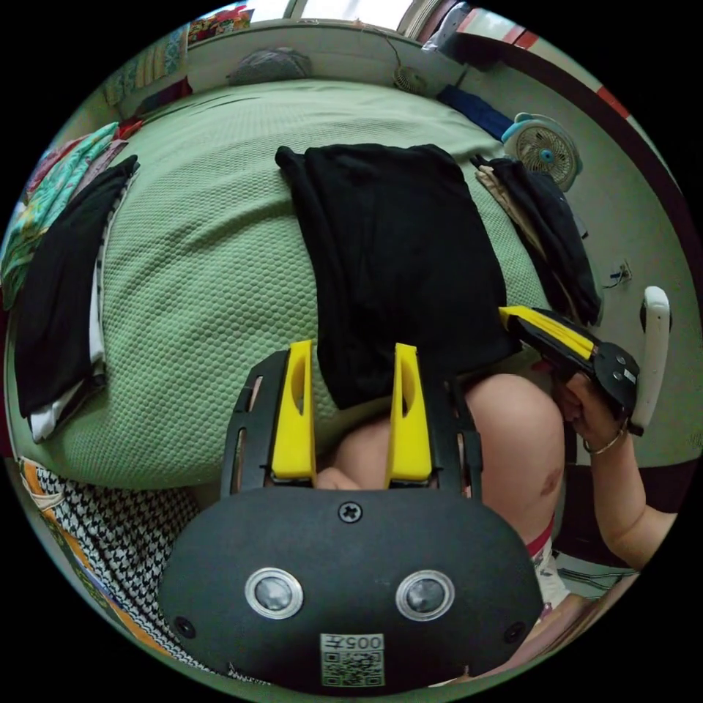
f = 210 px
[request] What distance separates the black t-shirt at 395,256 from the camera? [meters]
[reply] 0.200
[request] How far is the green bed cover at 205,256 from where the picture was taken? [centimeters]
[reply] 17.1
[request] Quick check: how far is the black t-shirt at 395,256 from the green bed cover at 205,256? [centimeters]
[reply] 20.7
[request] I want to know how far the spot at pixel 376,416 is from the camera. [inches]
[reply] 8.1
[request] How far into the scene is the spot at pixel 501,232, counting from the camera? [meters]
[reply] 0.279
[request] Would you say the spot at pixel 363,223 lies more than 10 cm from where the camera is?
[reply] Yes
